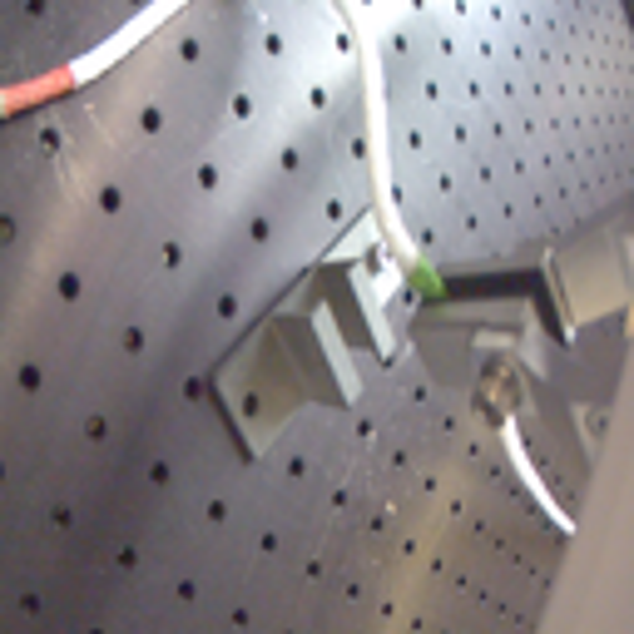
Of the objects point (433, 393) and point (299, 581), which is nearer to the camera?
point (299, 581)

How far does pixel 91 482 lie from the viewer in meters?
0.16

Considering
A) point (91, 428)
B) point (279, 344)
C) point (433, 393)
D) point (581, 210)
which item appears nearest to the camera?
point (91, 428)

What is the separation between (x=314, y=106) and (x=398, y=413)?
0.11 meters

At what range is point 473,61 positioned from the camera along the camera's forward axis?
0.27m

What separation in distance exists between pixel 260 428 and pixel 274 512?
0.03 meters

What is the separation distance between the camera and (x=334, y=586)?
0.712 feet

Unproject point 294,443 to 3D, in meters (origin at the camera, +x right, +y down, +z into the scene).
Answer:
(-0.011, 0.036, 0.204)

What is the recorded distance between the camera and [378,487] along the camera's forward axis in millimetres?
230

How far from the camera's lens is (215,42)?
7.03 inches

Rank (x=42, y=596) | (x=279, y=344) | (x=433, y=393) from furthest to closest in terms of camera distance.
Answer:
(x=433, y=393)
(x=279, y=344)
(x=42, y=596)

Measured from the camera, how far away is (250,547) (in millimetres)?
192

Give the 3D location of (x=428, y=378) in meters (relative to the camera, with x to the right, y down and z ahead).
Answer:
(0.051, 0.021, 0.247)

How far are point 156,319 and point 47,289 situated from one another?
38 millimetres

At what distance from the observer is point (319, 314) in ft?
0.57

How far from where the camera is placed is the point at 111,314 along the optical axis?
6.31 inches

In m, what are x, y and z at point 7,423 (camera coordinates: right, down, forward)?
(-0.097, 0.024, 0.140)

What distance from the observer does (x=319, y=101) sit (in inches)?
8.77

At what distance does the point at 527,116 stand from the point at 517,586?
227mm

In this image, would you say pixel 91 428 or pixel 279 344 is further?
pixel 279 344

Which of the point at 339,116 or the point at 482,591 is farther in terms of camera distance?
the point at 482,591

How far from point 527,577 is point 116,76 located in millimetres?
320

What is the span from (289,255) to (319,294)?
0.02 metres
